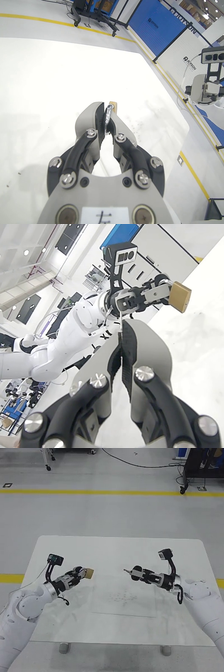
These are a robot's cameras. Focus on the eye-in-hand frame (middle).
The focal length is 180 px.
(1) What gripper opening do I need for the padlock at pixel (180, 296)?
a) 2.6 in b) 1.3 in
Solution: b
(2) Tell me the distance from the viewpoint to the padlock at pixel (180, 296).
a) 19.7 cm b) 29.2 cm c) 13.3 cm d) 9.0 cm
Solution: b
